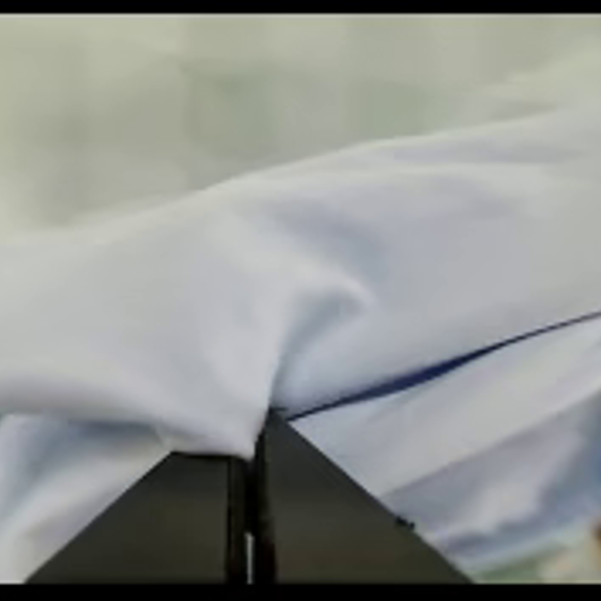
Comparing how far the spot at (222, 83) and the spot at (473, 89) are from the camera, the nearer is the spot at (222, 83).
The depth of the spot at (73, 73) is 29.7 cm.
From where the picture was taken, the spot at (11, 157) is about 28.5 cm away.
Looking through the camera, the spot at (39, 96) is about 29.0 cm away.
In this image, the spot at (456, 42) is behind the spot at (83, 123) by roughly 8.5 cm.
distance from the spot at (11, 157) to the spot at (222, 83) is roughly 8.9 cm
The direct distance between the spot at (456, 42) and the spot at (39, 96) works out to 19.6 cm.
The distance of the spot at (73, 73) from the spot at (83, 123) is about 1.9 cm.
